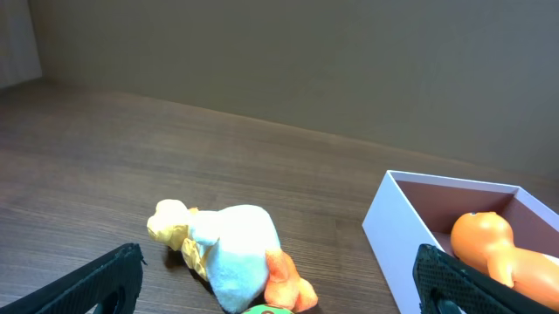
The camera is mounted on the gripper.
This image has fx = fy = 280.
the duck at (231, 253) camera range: 0.235 metres
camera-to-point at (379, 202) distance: 0.345 metres
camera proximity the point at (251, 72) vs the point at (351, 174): the point at (351, 174)
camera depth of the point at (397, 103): 0.589 metres
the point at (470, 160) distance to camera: 0.640 metres
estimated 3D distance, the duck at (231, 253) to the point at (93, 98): 0.517 metres
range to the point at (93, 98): 0.570 metres
